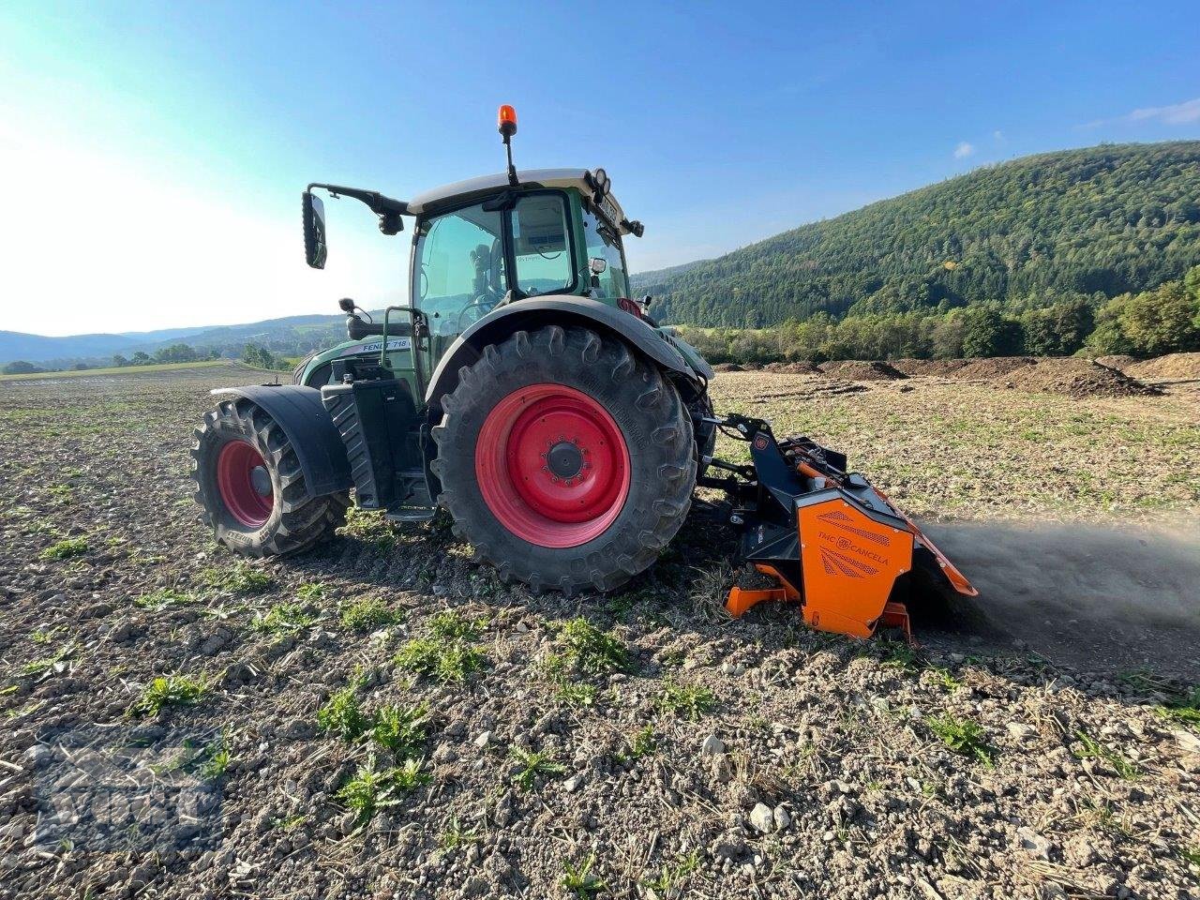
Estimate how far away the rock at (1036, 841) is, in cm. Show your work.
Edges: (1015, 833), (1050, 854)
Real size: about 12.4 cm
Size in pixels = sqrt((1050 - 1015)^2 + (854 - 833)^2) = 41 px
Focal length: about 540 px
Distance = focal length * real size / size in pixels = 540 * 12.4 / 41 = 163.3 cm
